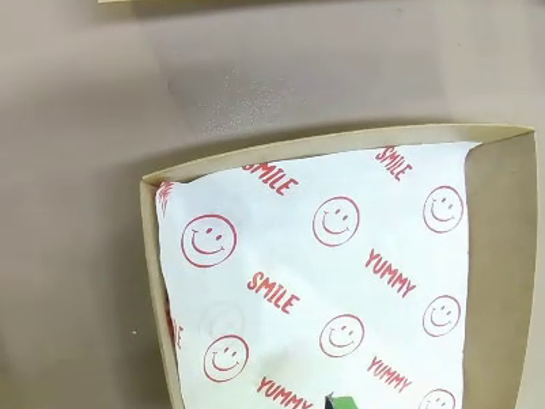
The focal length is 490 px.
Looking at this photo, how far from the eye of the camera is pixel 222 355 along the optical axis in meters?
0.168

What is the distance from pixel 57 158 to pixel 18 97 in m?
0.024

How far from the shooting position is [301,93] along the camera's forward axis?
0.164 meters

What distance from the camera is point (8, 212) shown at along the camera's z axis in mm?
142

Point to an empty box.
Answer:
[330,332]

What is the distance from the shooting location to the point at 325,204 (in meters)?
0.165

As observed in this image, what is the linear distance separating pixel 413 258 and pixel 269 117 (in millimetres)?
77

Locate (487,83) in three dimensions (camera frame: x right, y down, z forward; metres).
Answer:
(0.088, -0.050, 0.185)

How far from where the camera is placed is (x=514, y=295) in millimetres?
176

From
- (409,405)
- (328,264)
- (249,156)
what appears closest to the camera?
(249,156)

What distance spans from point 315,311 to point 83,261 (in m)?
0.085

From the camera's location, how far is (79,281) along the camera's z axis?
5.99 inches

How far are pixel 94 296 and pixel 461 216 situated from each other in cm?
14.0

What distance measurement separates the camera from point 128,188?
0.499 feet

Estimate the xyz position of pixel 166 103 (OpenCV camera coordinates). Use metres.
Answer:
(-0.033, -0.032, 0.151)

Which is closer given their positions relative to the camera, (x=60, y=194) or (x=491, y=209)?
(x=60, y=194)

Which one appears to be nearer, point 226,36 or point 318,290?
point 226,36

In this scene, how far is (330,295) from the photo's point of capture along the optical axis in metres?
0.178
